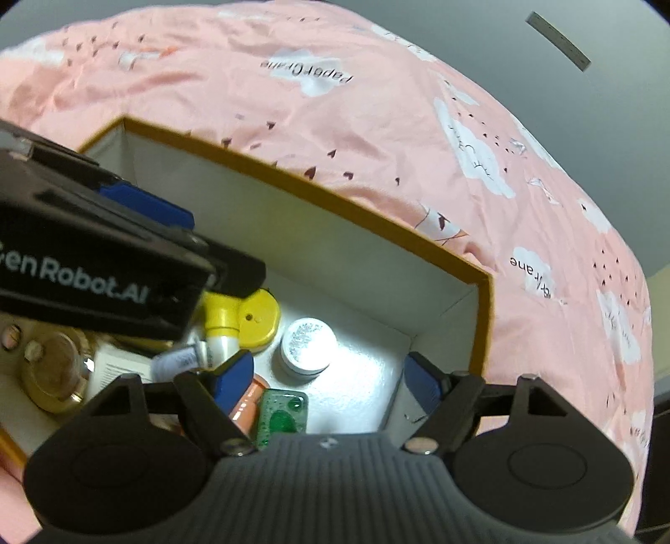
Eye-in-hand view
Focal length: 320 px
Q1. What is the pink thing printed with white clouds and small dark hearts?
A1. A bedspread

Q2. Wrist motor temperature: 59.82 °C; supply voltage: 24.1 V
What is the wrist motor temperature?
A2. 59.82 °C

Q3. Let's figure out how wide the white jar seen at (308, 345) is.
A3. 0.04 meters

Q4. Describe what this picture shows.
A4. A black gripper is over an open box of small items on patterned pink fabric, with another black device reaching in from the left.

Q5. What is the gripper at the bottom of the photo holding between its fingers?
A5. Nothing, its fingers are open

